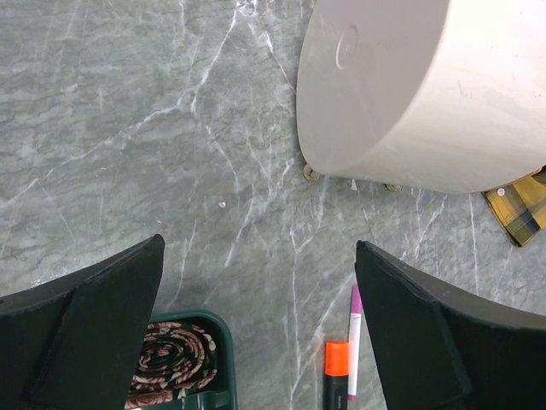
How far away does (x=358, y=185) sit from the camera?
439mm

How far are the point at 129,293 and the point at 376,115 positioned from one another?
0.21 m

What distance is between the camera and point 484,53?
20.7cm

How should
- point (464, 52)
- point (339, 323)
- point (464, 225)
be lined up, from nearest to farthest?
1. point (464, 52)
2. point (339, 323)
3. point (464, 225)

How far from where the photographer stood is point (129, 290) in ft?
0.37

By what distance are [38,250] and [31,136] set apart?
0.360ft

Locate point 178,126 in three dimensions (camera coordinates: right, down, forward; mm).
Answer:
(-103, -89, 369)

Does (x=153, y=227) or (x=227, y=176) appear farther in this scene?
(x=227, y=176)

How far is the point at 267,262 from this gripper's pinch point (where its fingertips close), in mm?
226

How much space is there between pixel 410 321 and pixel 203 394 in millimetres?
221

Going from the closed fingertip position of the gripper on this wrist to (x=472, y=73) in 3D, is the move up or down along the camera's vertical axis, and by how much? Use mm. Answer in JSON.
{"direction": "up", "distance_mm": 103}

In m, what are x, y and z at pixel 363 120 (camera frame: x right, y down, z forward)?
(0.073, -0.069, 0.266)

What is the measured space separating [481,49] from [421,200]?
0.29 metres

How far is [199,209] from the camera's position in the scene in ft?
1.17

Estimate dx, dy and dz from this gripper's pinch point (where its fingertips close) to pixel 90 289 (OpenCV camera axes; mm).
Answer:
(-43, 4, -60)

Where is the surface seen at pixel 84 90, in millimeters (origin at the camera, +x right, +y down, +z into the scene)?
(-194, -121, 341)

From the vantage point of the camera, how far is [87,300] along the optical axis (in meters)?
0.09

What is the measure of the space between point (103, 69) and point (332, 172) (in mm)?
265

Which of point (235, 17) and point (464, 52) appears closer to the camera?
point (464, 52)

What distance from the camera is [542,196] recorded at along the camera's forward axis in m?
0.53

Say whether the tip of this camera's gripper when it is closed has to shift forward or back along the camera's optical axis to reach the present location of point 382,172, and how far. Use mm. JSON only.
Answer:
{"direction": "forward", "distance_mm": 150}

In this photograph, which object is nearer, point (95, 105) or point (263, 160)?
point (95, 105)

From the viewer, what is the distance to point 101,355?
0.313 ft

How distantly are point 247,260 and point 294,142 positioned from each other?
0.521ft

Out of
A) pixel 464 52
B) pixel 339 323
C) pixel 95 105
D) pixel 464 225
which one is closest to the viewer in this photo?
pixel 464 52

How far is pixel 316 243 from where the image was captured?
398 millimetres

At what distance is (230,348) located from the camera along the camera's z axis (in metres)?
0.26
